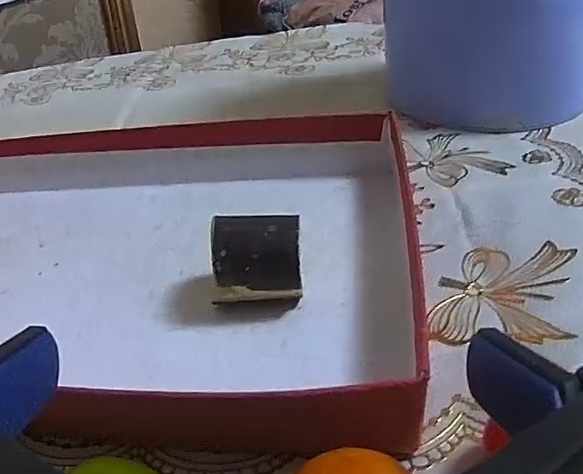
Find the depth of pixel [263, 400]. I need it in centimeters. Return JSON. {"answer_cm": 16.8}
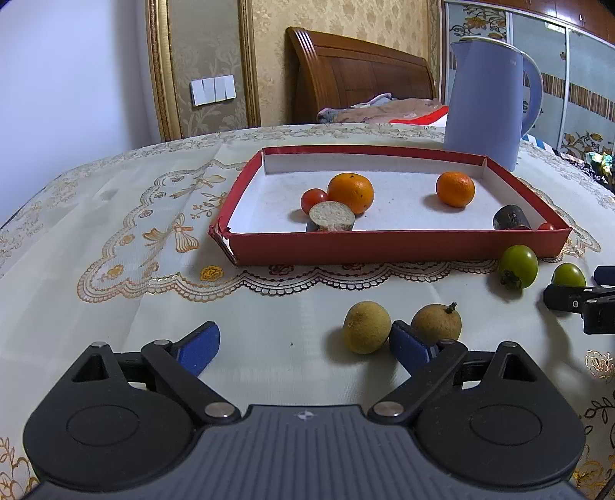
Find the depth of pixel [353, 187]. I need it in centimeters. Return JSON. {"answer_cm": 25.1}
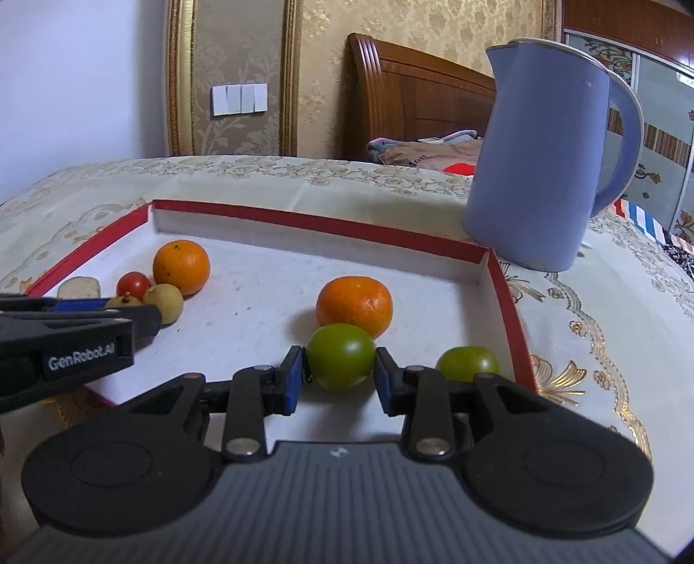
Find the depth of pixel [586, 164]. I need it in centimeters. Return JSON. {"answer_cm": 23.8}
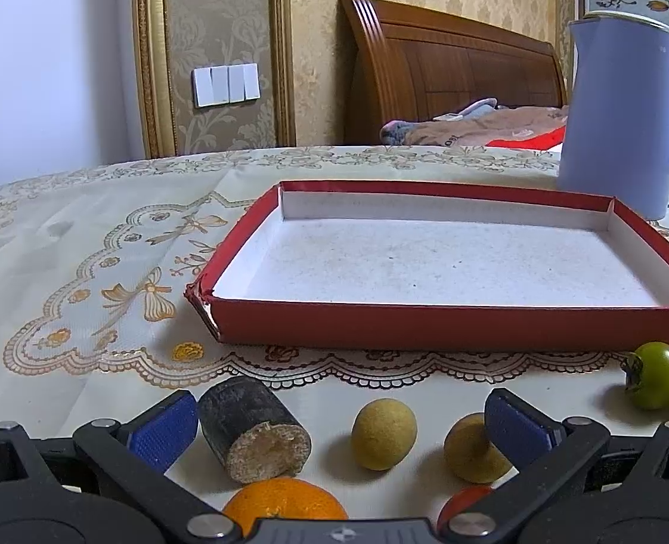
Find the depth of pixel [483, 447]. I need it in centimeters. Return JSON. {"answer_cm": 15.1}
